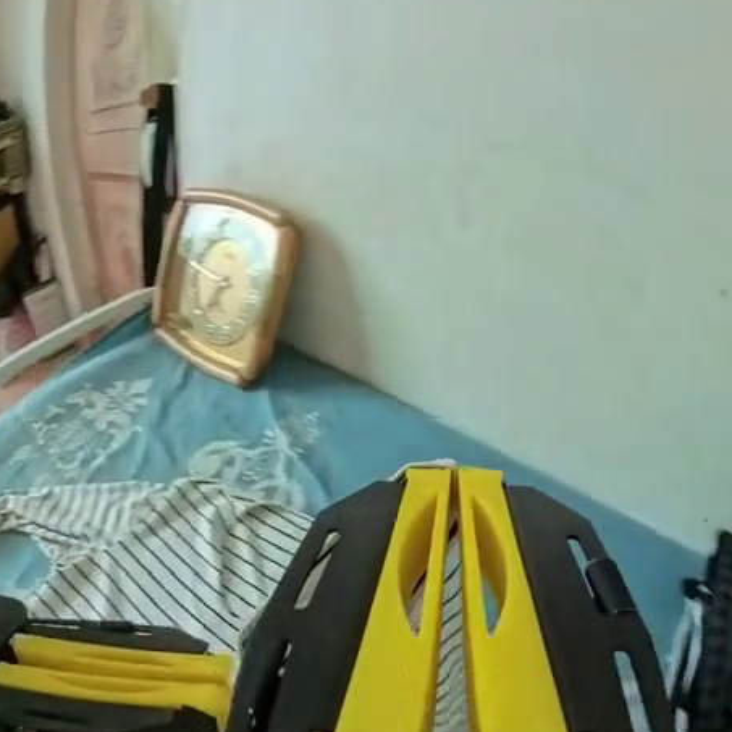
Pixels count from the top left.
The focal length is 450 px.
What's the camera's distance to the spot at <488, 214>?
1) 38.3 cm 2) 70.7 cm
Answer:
2)
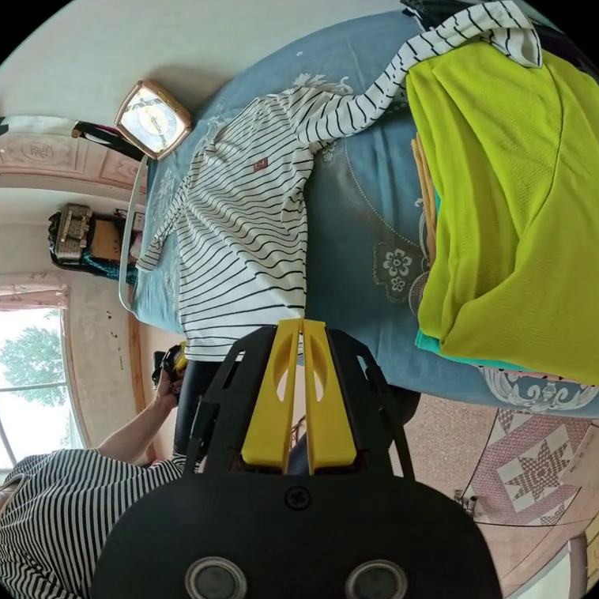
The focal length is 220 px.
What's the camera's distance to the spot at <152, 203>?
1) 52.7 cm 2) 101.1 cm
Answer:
2)
